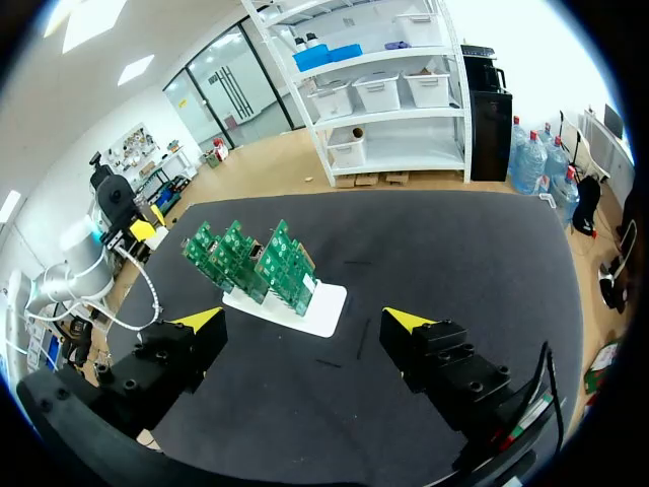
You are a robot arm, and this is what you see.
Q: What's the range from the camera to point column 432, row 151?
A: 132.3 cm.
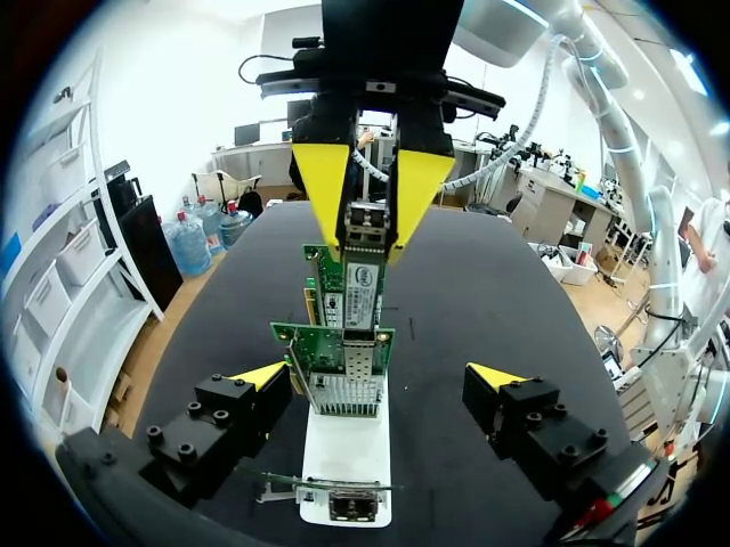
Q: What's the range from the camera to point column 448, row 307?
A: 34.6 cm.
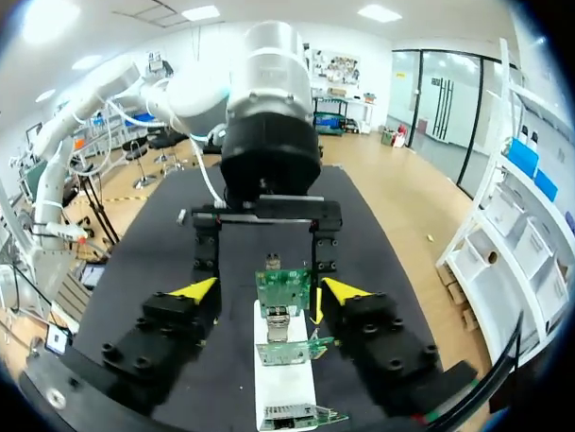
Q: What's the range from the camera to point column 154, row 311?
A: 6.1 cm.
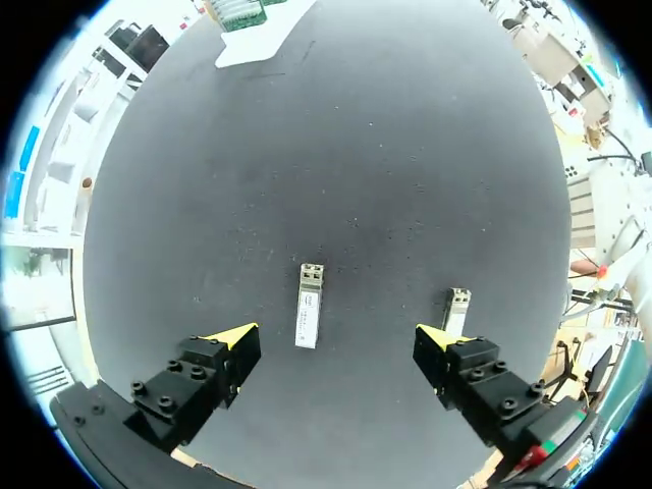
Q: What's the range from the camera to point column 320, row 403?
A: 13.0 cm.
